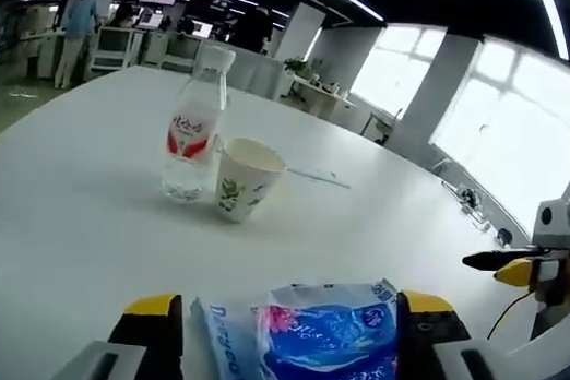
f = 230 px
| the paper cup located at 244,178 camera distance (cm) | 22.8 |
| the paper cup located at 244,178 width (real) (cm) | 6.3 |
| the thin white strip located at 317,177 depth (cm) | 46.8 |
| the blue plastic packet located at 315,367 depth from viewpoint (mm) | 108 |
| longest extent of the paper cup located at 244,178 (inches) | 3.7 |
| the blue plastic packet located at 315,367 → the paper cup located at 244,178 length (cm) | 18.0 |
